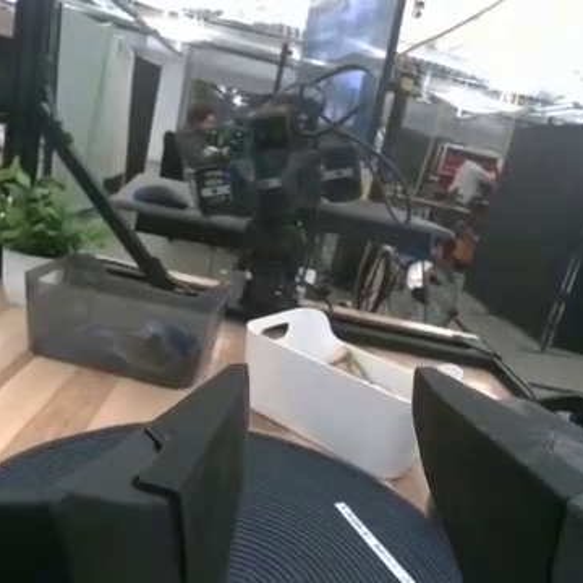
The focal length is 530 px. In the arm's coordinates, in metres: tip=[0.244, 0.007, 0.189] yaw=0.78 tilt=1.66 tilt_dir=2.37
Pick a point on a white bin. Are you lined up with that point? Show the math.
White bin: at (344, 412)
Going straight down, the gripper lands: below the image
Offset right in the image ~ 0.087 m
Offset up in the image ~ 0.319 m
Image right, in the arm's axes = (cos(yaw), sin(yaw)) = (cos(0.78), sin(0.78)) = (0.711, 0.703)
Image up, in the arm's axes = (-sin(yaw), cos(yaw)) = (-0.703, 0.711)
Move = offset right * image right + offset up * image up = 0.087 * (0.711, 0.703) + 0.319 * (-0.703, 0.711) = (-0.162, 0.288) m
Target = tip + move = (0.244, 0.007) + (-0.162, 0.288) = (0.082, 0.295) m
Distance to move = sqrt((-0.162)**2 + 0.288**2) = 0.330 m
Lined up (within 0.02 m)? 0.330 >= 0.02, so no
